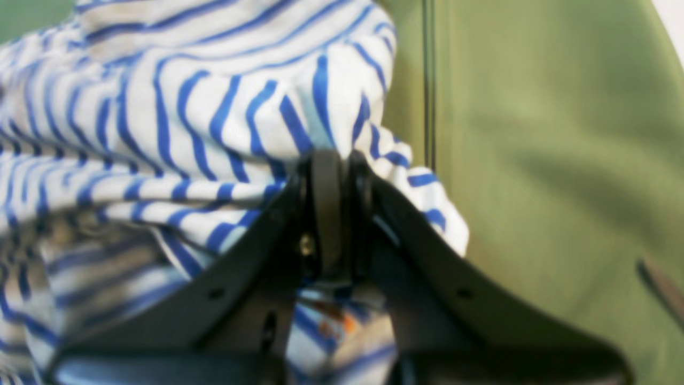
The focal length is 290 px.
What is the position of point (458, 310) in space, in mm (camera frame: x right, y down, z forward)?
(21, 22, 54)

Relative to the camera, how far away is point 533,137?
16.8 cm

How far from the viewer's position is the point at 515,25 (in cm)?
19.3

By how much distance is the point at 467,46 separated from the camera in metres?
0.190

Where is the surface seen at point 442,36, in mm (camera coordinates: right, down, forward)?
(66, -104, 193)

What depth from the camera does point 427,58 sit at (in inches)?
7.38

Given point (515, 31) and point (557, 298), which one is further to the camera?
point (515, 31)

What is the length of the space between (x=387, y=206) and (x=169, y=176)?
0.111 m

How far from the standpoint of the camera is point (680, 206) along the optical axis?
14.9 cm

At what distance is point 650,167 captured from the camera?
0.156 metres

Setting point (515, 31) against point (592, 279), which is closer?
point (592, 279)

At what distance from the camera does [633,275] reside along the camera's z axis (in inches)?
5.65

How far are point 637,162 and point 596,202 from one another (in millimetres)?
34

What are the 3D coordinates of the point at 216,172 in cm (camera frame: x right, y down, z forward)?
(-5.9, -0.9, 13.6)

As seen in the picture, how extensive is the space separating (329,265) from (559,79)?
0.183 m

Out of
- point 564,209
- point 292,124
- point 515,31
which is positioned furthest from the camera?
point 515,31

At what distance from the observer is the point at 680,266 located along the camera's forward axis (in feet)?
0.468

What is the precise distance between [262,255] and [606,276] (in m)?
0.170

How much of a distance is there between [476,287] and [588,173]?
149mm

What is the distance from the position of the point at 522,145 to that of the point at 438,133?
0.048m

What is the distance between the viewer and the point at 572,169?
0.161 metres

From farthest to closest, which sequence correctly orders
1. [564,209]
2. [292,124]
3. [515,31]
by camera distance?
1. [515,31]
2. [564,209]
3. [292,124]

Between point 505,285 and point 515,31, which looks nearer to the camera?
point 505,285
